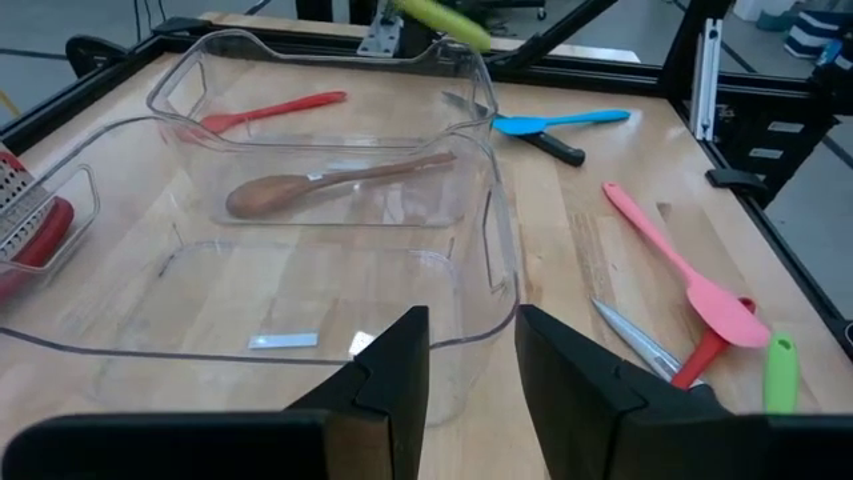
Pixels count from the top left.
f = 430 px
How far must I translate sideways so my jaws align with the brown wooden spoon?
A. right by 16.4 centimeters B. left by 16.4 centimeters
B
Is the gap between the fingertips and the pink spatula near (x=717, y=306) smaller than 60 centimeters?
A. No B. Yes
B
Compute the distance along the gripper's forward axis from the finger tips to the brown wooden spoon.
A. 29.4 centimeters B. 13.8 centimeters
A
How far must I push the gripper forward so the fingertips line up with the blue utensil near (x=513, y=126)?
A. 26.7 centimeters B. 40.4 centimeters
B
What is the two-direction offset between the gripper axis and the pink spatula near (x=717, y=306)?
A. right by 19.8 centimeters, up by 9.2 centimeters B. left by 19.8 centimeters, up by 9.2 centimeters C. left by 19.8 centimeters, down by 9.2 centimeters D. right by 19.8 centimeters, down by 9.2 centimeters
D
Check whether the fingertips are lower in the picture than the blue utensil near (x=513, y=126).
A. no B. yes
B
